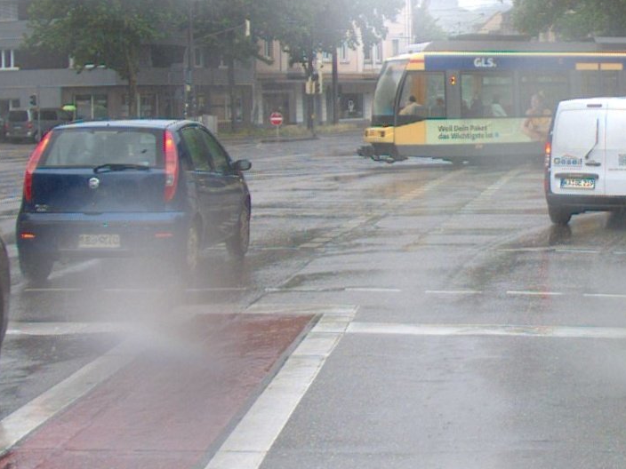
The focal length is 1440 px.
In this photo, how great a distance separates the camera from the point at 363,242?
17921 millimetres

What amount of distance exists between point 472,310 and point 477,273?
9.97ft

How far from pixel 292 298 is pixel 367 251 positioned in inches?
165

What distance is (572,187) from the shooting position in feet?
65.4

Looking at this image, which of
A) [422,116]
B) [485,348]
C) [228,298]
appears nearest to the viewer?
[485,348]

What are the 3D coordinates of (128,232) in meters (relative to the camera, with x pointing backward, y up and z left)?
(-13.18, 0.03, 1.62)

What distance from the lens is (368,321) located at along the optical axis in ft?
36.0

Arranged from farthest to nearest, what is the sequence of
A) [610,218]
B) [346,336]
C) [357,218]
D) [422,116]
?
1. [422,116]
2. [357,218]
3. [610,218]
4. [346,336]

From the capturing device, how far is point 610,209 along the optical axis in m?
19.9

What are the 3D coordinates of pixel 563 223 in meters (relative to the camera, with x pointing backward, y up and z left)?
(-20.51, 0.14, -3.58)

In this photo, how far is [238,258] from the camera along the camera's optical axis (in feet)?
43.5

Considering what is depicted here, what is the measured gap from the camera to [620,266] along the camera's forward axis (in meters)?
19.7

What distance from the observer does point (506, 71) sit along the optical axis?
3920 cm

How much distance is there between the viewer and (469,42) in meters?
39.2

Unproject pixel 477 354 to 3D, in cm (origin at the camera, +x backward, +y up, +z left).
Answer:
(-951, -76, -108)

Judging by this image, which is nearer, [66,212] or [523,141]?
[66,212]

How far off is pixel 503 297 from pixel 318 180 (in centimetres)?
1964

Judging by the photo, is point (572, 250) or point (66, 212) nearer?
point (66, 212)

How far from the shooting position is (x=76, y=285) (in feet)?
43.7

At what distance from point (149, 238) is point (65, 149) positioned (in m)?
1.06

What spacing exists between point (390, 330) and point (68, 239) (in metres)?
3.92

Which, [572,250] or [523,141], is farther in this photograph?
[523,141]

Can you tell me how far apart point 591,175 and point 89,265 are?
8.78 metres
